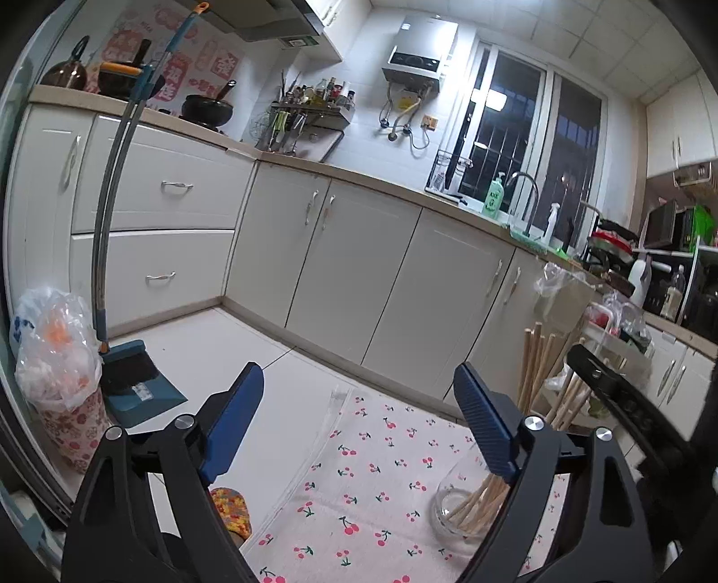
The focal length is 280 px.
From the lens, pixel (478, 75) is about 1.39 m away.
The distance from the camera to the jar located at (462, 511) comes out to 0.18 m.
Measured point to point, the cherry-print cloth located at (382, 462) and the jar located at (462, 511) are 0.11 m apart.
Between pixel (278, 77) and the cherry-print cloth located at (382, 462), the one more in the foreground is the cherry-print cloth located at (382, 462).
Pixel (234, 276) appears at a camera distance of 1.32 m.
